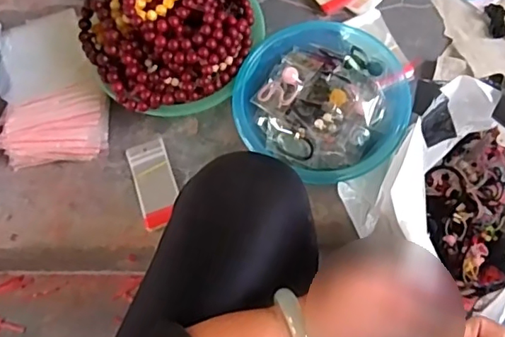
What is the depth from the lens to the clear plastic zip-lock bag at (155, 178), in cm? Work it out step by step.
Edges: (139, 144), (162, 227)
True span across the view ≈ 11.7 cm
Span in pixels = √((162 - 139)² + (227 - 144)²) = 86 px
Focal length ≈ 530 px
Depth = focal length · true span / span in pixels = 530 · 11.7 / 86 = 72.1 cm
